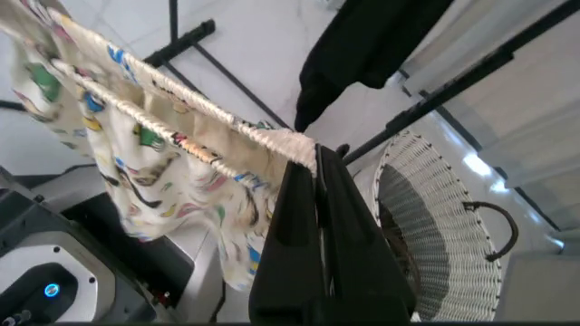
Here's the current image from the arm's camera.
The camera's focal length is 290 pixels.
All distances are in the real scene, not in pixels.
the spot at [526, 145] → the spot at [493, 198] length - 28.7 cm
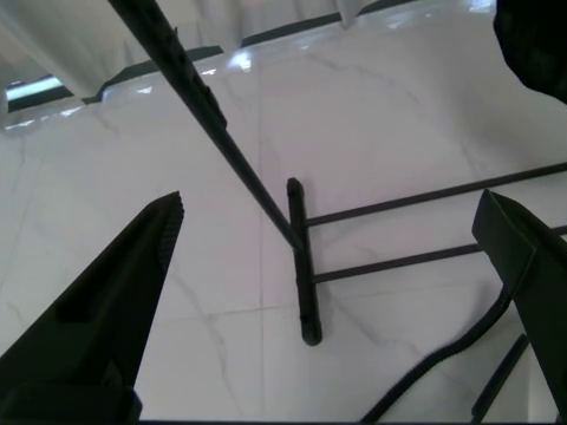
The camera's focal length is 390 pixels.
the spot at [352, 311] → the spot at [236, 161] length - 41.9 cm
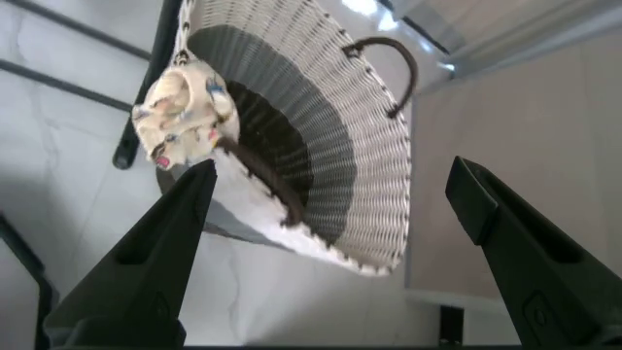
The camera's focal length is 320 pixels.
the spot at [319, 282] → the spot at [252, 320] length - 22.1 cm
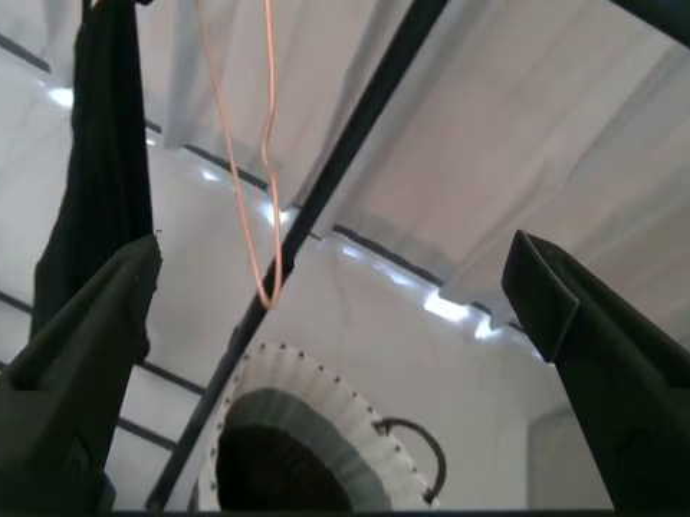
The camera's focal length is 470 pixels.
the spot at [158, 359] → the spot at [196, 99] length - 76.5 cm
